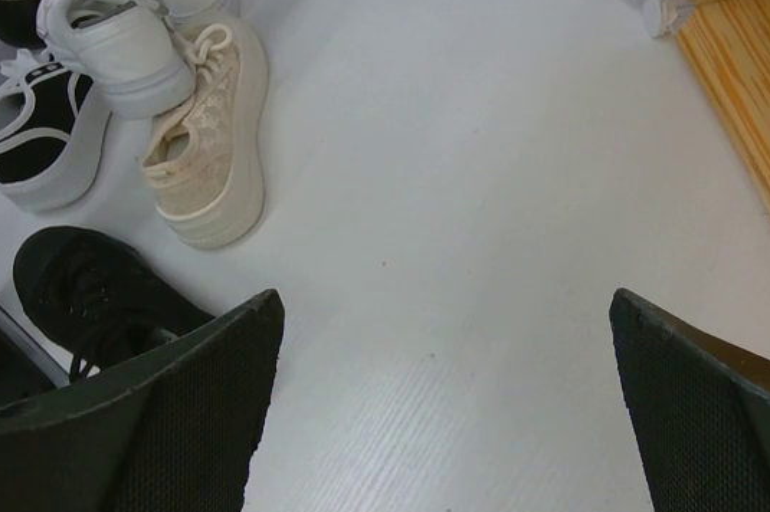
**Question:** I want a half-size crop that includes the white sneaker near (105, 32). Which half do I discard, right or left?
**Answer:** Right.

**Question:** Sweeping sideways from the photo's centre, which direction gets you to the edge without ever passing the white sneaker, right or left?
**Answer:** Right.

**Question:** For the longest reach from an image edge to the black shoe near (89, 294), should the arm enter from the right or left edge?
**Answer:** Right.

